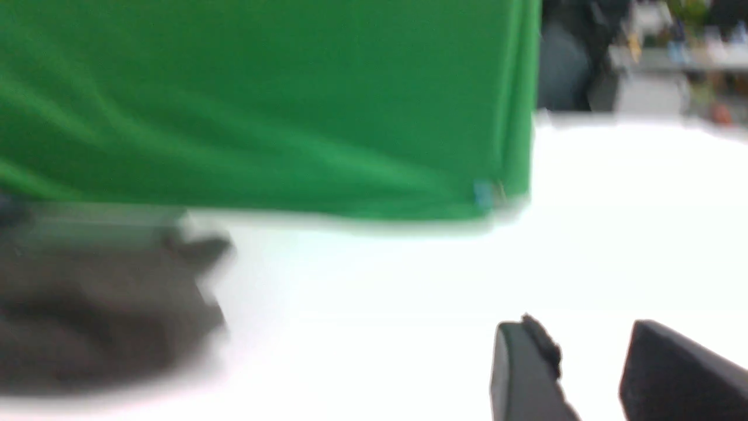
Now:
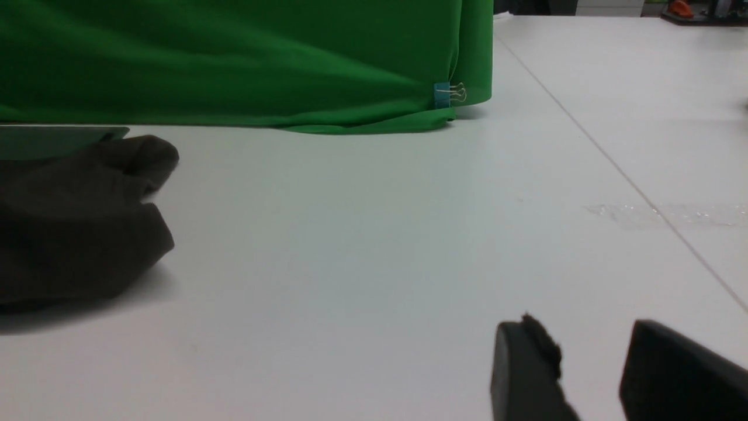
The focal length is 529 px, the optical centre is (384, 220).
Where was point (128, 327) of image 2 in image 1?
[179, 412]
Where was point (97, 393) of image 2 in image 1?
out of view
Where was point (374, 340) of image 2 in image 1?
out of view
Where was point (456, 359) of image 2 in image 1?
out of view
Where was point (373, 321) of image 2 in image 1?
out of view
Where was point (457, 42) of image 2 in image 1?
[495, 143]
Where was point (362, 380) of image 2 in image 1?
out of view
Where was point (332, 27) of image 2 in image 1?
[379, 128]
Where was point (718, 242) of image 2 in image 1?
out of view
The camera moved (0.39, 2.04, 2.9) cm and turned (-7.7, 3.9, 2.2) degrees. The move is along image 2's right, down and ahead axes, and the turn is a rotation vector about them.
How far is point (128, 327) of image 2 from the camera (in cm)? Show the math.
In image 1: (179, 412)
Lens distortion: small
With the camera's turn undone = (179, 412) rotated by (7.7, -3.9, -2.2) degrees = (152, 347)
Disparity in x = 152 - 128 = 24 px
Pixels from centre = 152 - 384 = -232 px
Depth = (focal length * move right - pixels from centre * move ahead) / disparity = (529 * 0.39 - (-232) * 2.9) / 24 = (206.31 - (-672.8)) / 24 = 879.11 / 24 = 36.6 cm
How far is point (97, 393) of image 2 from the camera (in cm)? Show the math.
In image 1: out of view, so can't triangulate
Depth by eye ≈ 31.6 cm
